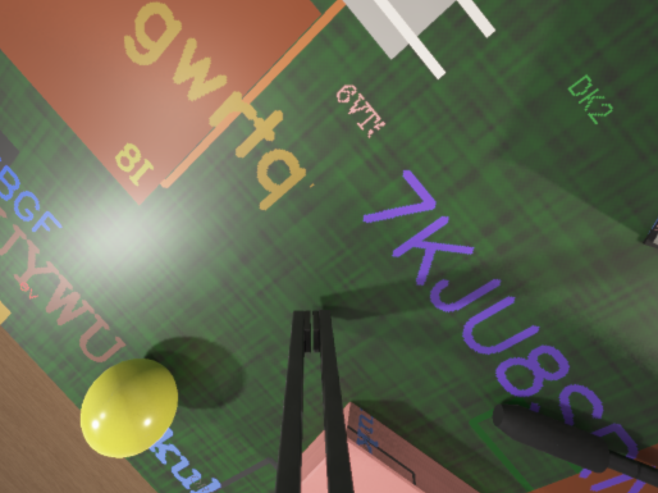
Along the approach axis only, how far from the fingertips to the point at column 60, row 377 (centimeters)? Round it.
Around 4 cm

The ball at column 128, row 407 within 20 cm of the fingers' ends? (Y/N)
Y

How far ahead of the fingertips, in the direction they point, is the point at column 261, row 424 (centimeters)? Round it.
Around 2 cm

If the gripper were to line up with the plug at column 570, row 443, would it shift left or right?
Right

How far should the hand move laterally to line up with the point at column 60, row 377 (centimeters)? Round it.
Left 14 cm

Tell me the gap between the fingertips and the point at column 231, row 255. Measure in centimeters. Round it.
Around 4 cm

